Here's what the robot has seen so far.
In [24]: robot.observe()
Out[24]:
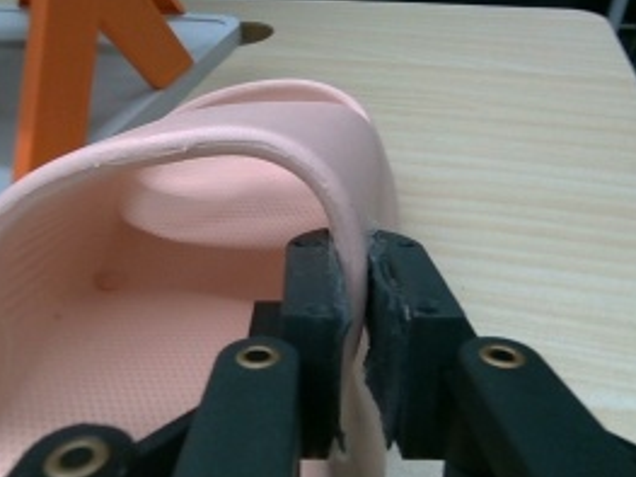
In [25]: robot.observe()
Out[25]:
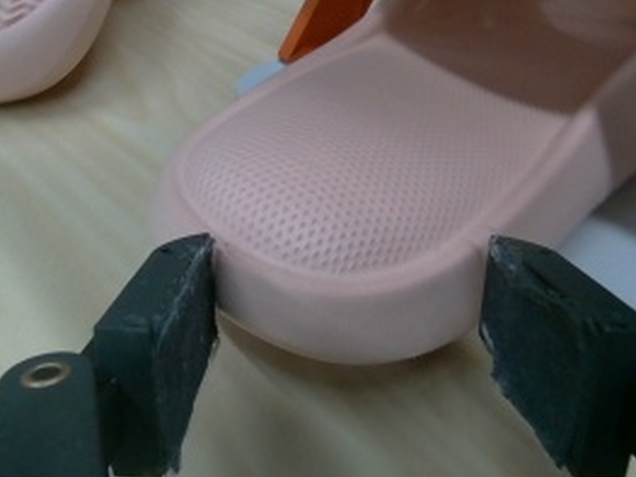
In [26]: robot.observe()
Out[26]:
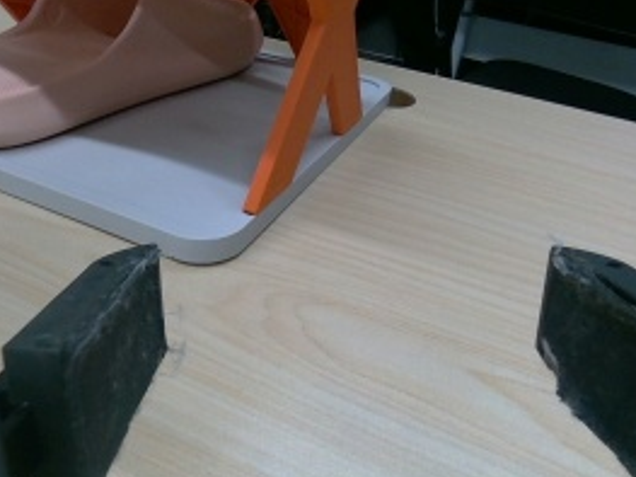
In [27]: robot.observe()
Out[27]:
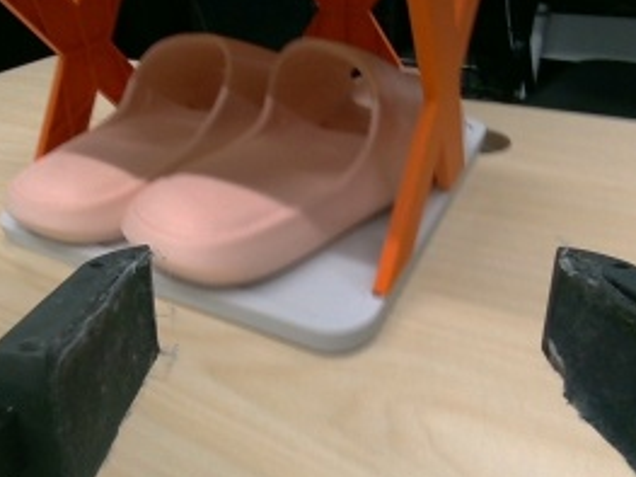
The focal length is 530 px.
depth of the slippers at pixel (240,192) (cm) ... 25.4
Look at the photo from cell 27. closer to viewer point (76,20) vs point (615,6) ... point (76,20)
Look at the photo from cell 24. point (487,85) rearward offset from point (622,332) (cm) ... 13.2
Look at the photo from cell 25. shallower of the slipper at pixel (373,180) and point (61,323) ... slipper at pixel (373,180)
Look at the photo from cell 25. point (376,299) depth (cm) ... 9.6
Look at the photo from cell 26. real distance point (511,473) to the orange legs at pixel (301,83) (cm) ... 17.2
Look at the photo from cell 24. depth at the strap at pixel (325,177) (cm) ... 8.5
